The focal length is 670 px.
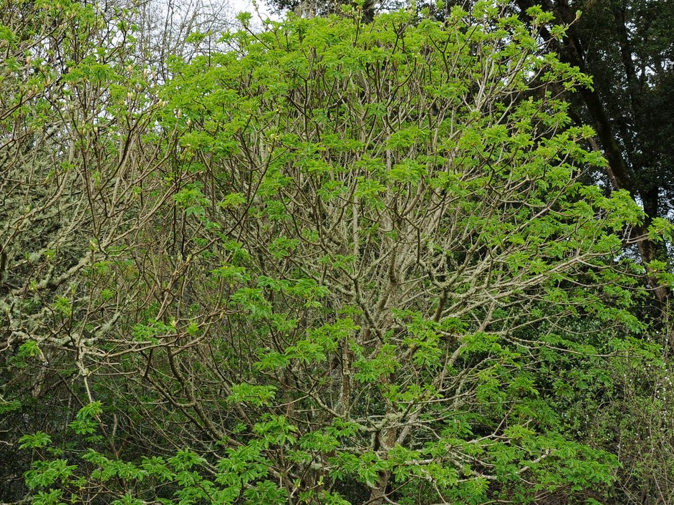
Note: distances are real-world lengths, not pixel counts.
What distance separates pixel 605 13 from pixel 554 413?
10.9 meters

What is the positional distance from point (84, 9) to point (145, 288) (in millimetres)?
3113

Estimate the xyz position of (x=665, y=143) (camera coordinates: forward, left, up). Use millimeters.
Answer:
(16115, -7703, 2542)

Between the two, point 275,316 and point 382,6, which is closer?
point 275,316

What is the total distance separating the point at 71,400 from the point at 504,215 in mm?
6014

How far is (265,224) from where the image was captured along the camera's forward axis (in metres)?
7.77

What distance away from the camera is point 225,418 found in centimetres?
832

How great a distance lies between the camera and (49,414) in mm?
8937

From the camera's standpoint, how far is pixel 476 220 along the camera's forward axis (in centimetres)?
785

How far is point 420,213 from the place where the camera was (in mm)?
7718

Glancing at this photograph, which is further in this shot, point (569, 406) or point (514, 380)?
point (569, 406)

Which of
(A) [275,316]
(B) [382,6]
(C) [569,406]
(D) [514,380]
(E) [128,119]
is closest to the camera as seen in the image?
(E) [128,119]

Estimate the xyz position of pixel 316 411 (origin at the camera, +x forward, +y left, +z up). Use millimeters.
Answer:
(8188, 256, -1961)

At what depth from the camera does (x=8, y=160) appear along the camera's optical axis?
6.19m

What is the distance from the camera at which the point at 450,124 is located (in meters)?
8.35

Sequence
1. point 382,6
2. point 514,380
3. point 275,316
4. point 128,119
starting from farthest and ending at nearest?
point 382,6
point 514,380
point 275,316
point 128,119

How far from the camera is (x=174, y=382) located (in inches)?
319

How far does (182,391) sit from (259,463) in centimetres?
236

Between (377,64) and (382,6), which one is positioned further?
(382,6)

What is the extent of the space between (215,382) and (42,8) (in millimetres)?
4727

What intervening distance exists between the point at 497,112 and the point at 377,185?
109 inches

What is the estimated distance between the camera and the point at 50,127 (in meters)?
7.45

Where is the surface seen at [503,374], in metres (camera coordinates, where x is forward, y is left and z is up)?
(8.21, -2.03, -1.49)
